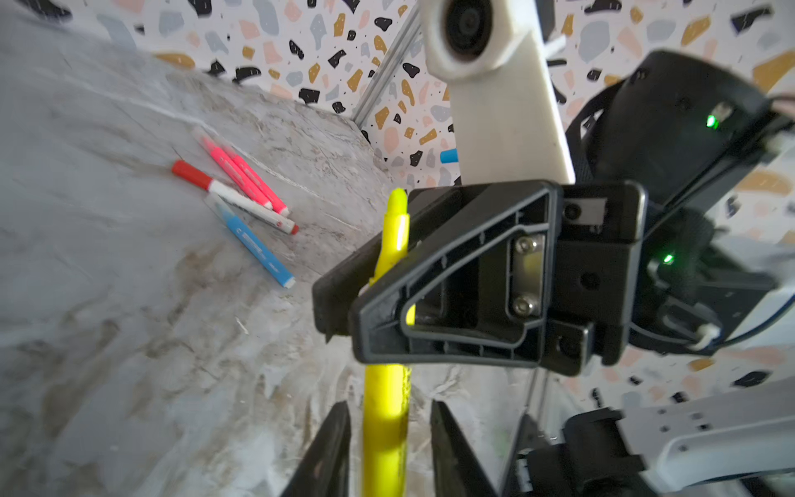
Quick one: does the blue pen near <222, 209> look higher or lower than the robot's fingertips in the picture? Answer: In the picture, the blue pen near <222, 209> appears higher than the robot's fingertips.
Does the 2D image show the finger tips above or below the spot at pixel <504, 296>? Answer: The finger tips appear below the spot at pixel <504, 296> in the 2D image.
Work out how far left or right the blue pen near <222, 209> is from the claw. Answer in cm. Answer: Estimate: 19.4cm to the left.
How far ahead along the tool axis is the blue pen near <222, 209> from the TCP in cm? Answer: Still 24.4cm.
